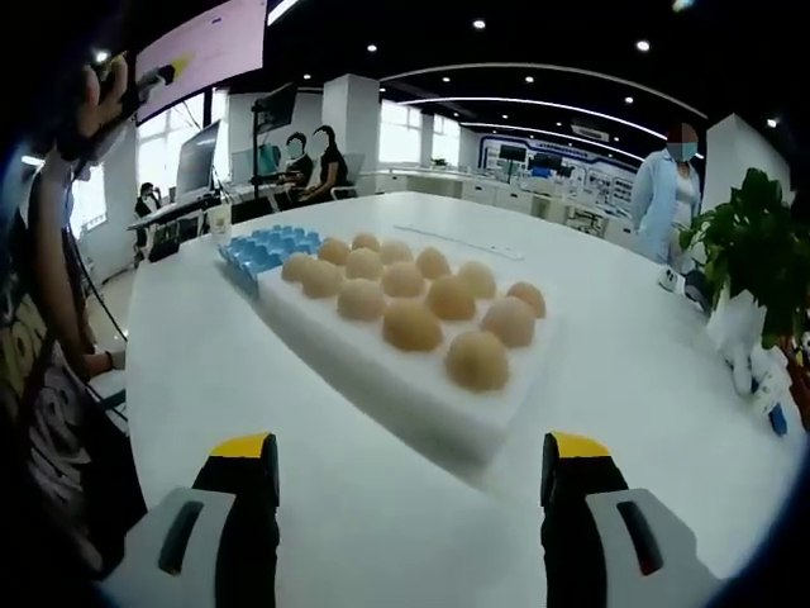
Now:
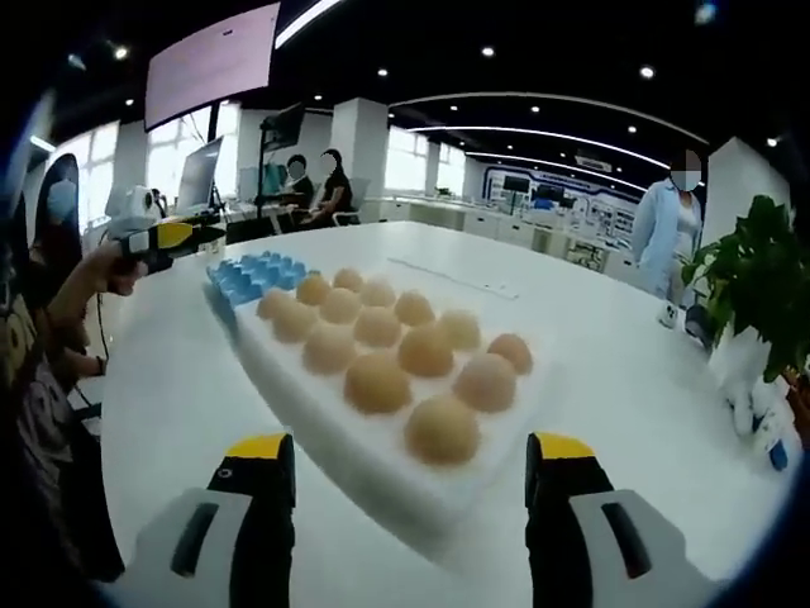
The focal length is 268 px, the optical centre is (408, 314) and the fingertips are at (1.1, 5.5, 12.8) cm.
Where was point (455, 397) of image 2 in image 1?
[486, 331]
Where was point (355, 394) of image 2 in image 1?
[393, 336]
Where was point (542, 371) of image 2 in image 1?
[553, 322]
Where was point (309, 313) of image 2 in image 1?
[335, 271]
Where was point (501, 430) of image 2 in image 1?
[525, 364]
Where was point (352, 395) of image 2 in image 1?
[390, 337]
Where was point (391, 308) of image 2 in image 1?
[413, 263]
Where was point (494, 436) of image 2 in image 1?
[519, 370]
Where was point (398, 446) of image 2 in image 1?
[437, 378]
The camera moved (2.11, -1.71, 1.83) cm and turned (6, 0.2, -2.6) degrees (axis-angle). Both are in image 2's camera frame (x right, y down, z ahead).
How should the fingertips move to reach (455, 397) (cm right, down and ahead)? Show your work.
Match in image 1: (486, 331)
Lens distortion: too large to triangulate
Estimated depth ≈ 17.4 cm
Right of the camera ≈ 3.2 cm
Down from the camera ≈ 5.7 cm
Offset = (right, down, depth) - fingertips = (3.2, 5.7, 17.4) - (1.1, 5.5, 12.8) = (2.1, 0.2, 4.6) cm
Would the fingertips close on that exact spot? no
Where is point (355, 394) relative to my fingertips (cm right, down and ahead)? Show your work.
Match in image 1: (393, 336)
Lens distortion: too large to triangulate
Estimated depth ≈ 15.9 cm
Right of the camera ≈ -3.4 cm
Down from the camera ≈ 5.0 cm
Offset = (right, down, depth) - fingertips = (-3.4, 5.0, 15.9) - (1.1, 5.5, 12.8) = (-4.5, -0.5, 3.1) cm
Would the fingertips close on that exact spot? no
